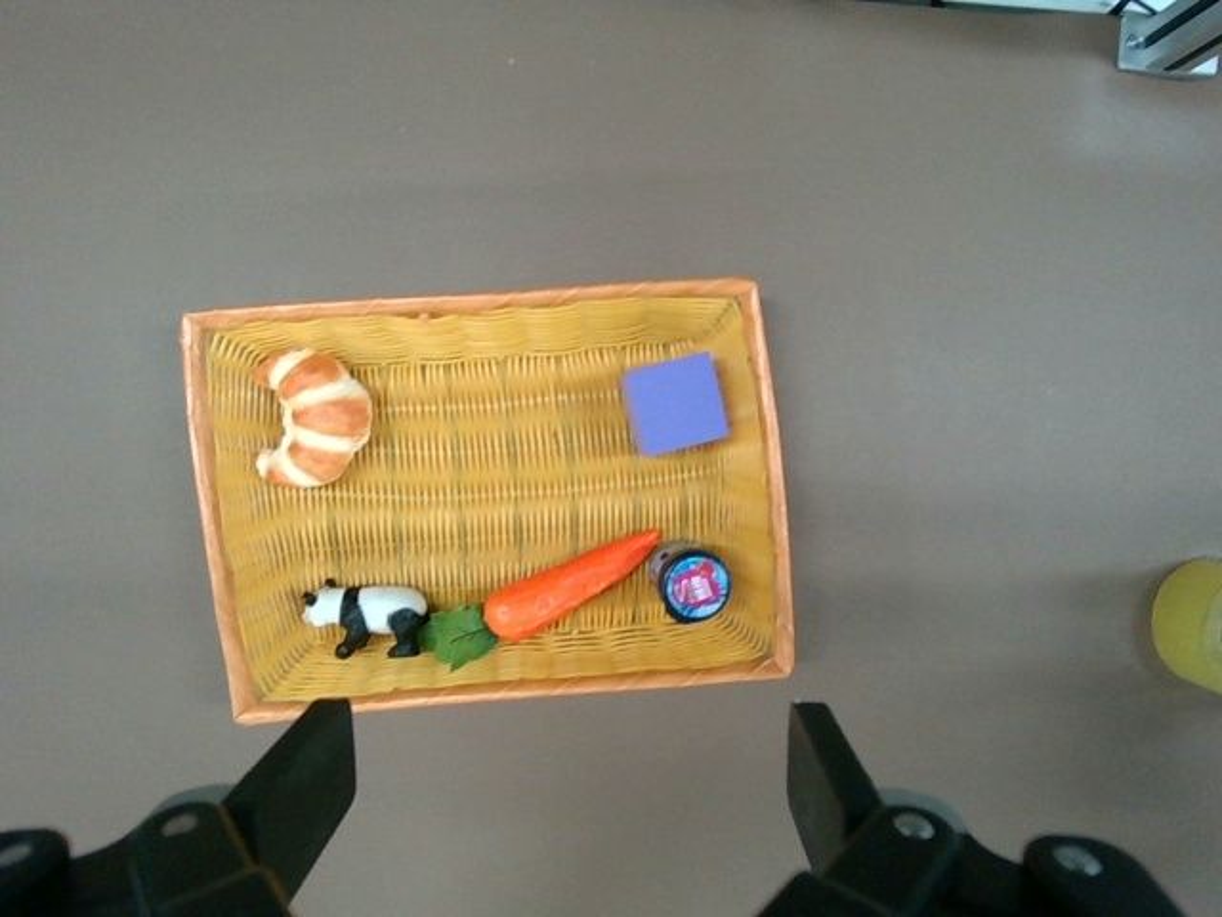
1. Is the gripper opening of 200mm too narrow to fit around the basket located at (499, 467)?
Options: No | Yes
Yes
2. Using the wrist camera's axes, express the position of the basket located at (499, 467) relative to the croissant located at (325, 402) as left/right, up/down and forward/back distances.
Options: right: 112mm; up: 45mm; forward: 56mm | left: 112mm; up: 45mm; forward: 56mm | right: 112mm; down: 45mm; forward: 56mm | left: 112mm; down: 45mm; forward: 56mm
right: 112mm; down: 45mm; forward: 56mm
